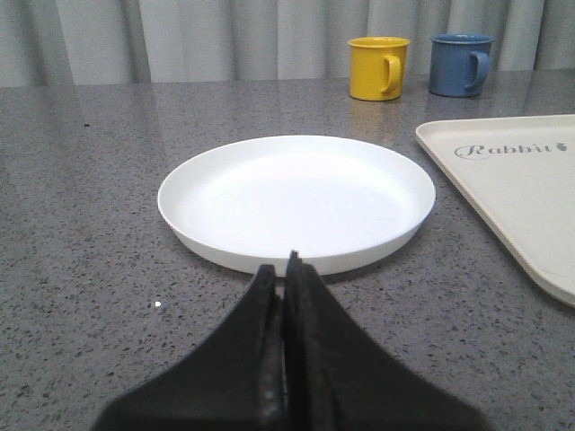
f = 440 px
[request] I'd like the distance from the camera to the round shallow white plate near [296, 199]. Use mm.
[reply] 319 mm.
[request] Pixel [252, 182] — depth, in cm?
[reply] 34.8 cm from the camera.
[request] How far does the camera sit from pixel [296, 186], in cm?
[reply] That's 34.1 cm.
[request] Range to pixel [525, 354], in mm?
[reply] Approximately 187 mm.
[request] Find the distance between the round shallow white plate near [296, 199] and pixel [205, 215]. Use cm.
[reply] Close to 6.6 cm.
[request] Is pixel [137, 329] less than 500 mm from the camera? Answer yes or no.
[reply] yes
